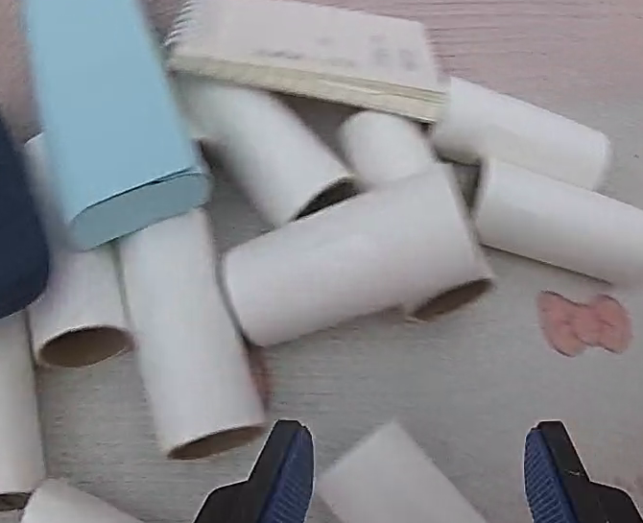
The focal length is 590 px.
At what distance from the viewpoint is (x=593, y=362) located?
11.03 inches

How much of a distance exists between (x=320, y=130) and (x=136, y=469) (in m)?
0.181

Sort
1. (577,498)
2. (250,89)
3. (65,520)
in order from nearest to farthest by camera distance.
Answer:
1. (577,498)
2. (65,520)
3. (250,89)

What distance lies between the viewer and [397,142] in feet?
0.906

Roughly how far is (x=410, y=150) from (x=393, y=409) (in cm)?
12.1

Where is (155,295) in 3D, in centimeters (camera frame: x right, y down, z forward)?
(-6.6, 1.3, 22.7)

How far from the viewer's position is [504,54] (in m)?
0.339

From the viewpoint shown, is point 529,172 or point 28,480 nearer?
point 28,480

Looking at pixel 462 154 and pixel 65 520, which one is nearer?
pixel 65 520

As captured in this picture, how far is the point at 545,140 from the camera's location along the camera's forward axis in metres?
0.293

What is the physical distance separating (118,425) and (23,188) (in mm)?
105

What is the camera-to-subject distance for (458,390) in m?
0.265

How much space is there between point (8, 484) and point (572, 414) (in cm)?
25.6

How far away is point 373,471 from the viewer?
0.208 meters

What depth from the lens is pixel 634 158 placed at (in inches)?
13.68

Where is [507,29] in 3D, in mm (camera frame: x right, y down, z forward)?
(110, -146, 331)

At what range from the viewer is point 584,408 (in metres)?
0.268
